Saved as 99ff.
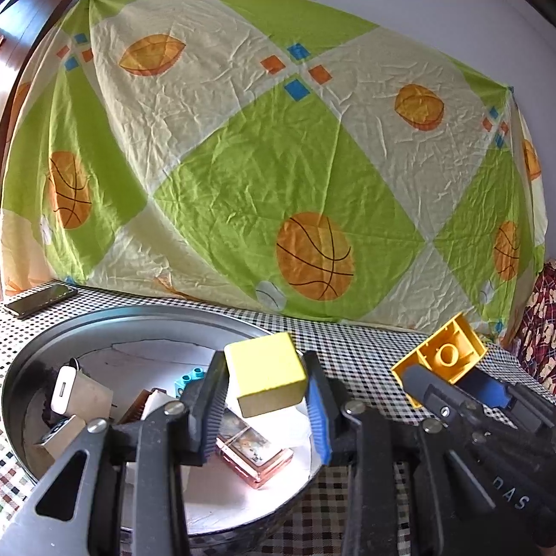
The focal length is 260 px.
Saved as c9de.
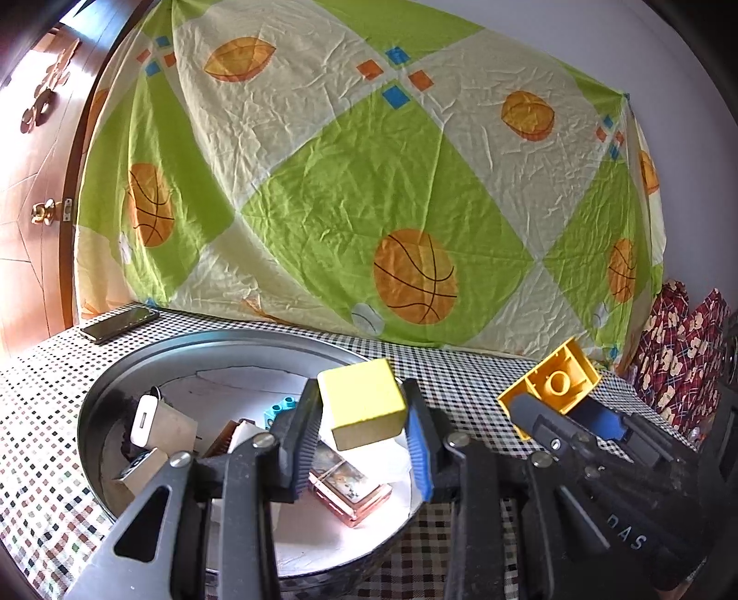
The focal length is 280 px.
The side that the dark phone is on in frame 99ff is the left.
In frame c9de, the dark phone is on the left.
